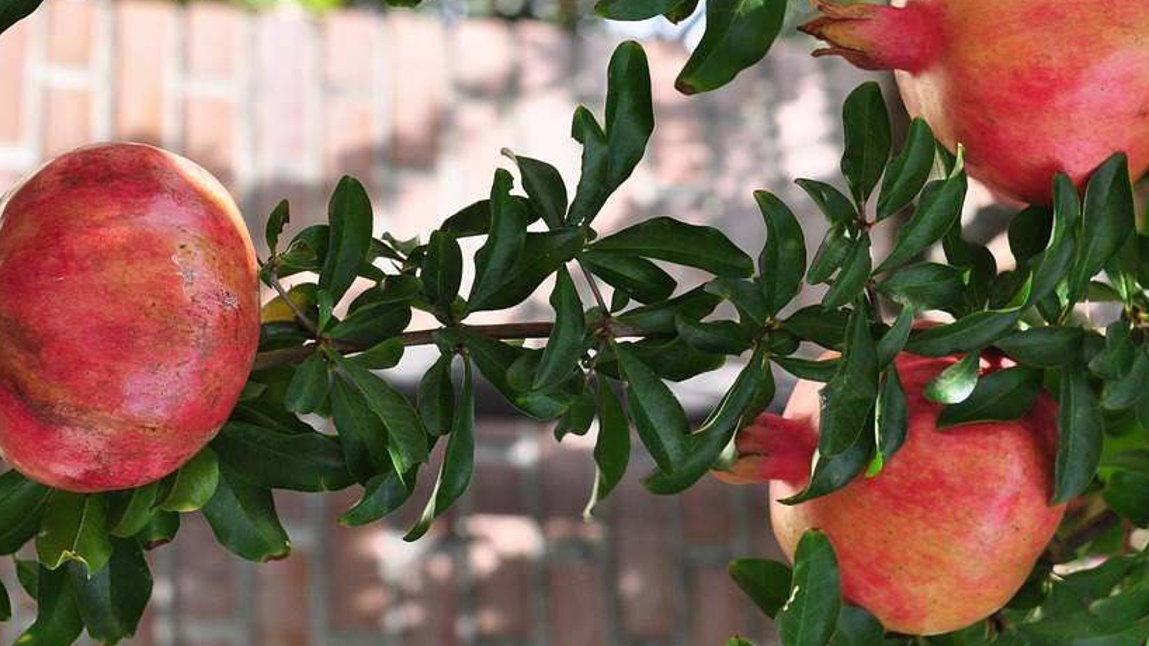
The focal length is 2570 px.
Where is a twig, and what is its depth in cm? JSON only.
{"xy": [430, 334], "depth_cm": 65.0}
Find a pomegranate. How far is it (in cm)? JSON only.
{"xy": [1033, 33], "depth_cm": 63.9}
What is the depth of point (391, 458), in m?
0.65
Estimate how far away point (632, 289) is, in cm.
67.0
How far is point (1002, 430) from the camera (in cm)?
66.9
